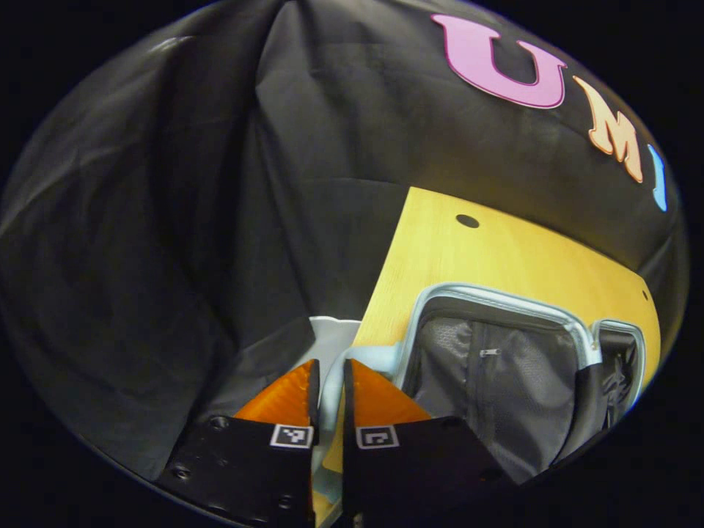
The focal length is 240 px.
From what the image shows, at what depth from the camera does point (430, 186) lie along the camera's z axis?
1.768 ft

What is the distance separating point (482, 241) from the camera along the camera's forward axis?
1.317 ft

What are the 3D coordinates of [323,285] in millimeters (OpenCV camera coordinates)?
(-100, 86, 807)

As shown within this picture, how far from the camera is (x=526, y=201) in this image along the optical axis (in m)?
0.460

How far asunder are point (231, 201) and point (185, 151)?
17.9 cm

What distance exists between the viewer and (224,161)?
39.0 cm

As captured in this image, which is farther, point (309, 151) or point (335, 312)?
point (335, 312)

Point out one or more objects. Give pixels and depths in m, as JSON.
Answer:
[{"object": "suitcase", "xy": [500, 297], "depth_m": 0.198}, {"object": "wooden table", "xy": [491, 249], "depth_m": 0.385}]

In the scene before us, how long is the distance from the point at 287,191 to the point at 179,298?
1.277 ft

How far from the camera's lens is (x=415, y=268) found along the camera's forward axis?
1.091 feet

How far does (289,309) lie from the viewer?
72.6cm

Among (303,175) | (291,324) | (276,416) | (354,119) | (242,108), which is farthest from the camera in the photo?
(291,324)

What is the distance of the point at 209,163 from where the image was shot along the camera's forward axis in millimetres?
355

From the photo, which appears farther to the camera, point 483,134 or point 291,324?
point 291,324

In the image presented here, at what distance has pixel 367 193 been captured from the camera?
1.895 ft

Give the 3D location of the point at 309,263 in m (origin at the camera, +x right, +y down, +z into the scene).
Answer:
(-0.133, -0.001, 0.729)

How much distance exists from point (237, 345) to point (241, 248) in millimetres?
324

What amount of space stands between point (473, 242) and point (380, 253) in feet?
1.136
